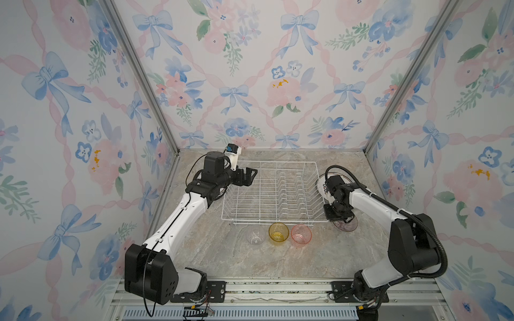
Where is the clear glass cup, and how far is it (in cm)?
(239, 208), 97.1 cm
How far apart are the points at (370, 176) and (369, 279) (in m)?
0.628
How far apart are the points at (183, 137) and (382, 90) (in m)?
1.087
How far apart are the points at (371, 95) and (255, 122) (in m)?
0.601
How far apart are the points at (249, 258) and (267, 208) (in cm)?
24.1
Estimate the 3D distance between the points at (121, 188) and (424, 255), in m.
0.974
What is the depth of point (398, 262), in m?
0.476
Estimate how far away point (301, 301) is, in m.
0.737
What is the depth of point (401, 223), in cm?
46.7
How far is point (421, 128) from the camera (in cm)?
85.2
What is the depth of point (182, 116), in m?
1.081
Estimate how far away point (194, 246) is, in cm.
86.6
